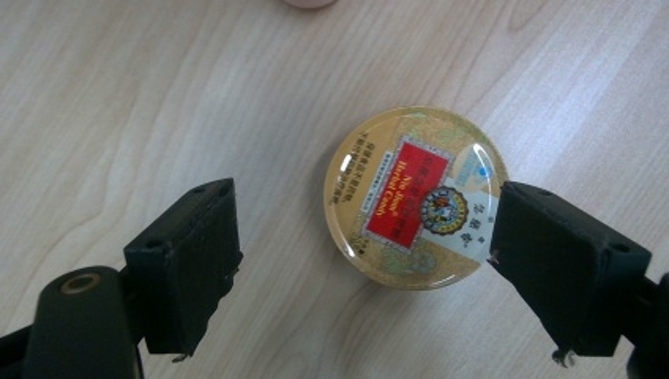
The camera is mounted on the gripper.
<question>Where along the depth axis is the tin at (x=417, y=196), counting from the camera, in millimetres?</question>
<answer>That's 129 mm.</answer>
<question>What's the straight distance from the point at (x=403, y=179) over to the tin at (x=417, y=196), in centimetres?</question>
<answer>That's roughly 0.8 cm.</answer>
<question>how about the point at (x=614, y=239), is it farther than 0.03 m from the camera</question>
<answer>Yes</answer>
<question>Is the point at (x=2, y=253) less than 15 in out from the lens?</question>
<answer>Yes</answer>
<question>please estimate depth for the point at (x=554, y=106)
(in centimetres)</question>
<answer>It's 14.6 cm away.</answer>
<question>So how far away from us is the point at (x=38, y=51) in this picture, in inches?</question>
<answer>About 6.6 in from the camera.</answer>
